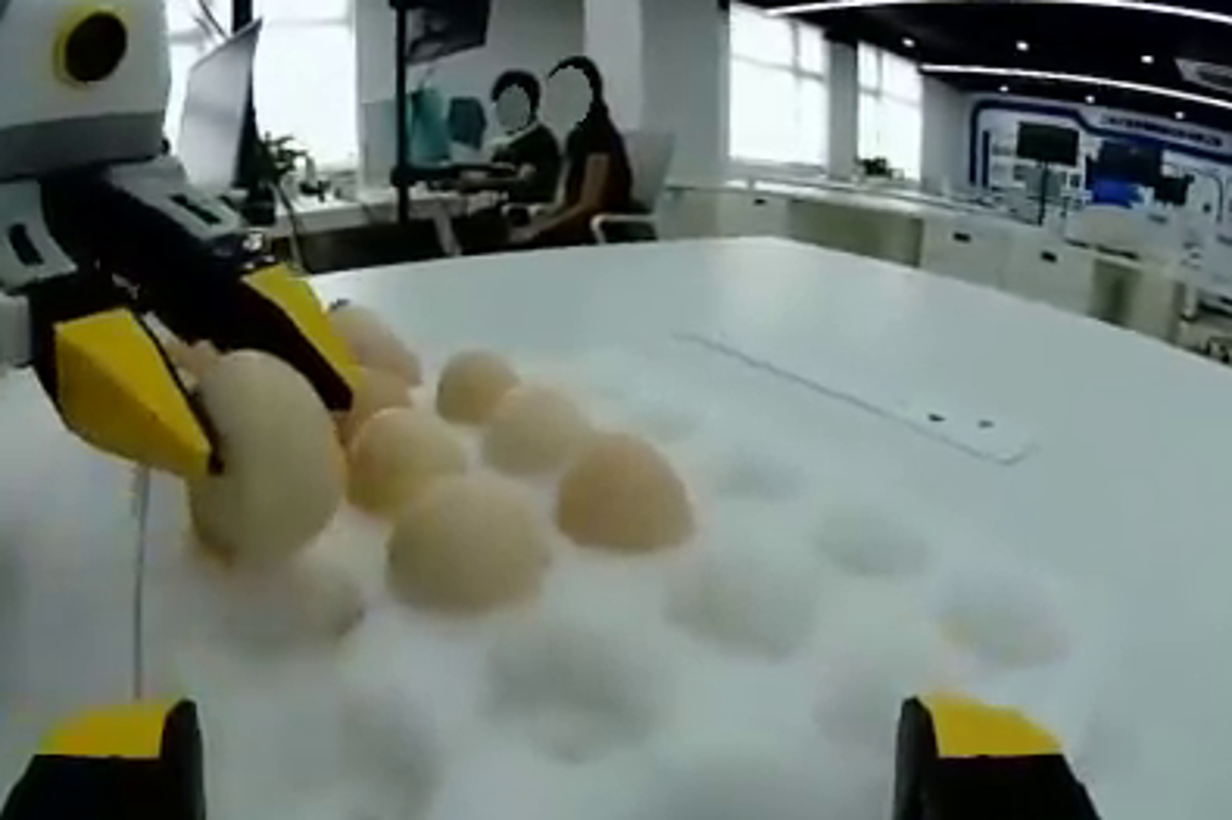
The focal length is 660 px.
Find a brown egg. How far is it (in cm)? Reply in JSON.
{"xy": [622, 497], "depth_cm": 19.1}
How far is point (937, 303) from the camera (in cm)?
68.8
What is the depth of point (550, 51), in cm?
484.8
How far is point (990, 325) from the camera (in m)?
0.592
